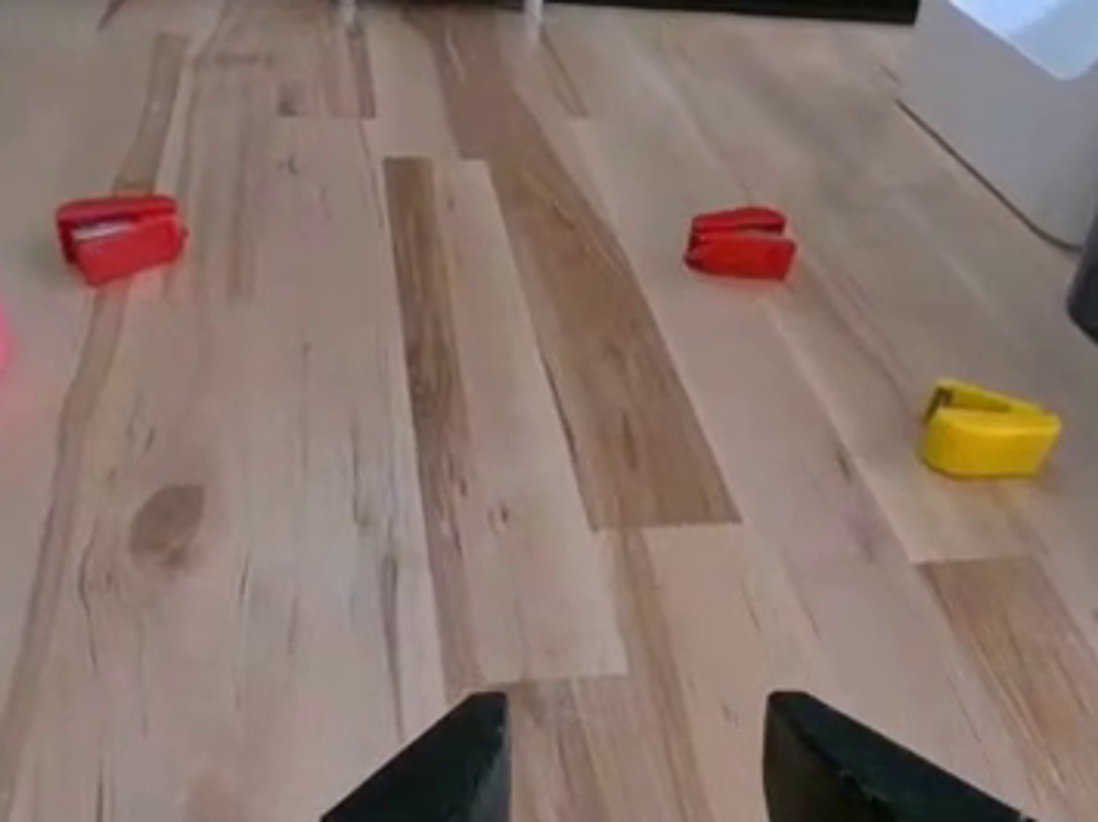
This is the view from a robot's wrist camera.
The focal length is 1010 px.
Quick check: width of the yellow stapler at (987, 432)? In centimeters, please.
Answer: Just about 3.9 cm.
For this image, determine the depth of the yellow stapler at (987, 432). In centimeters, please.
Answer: Maybe 30.1 cm.
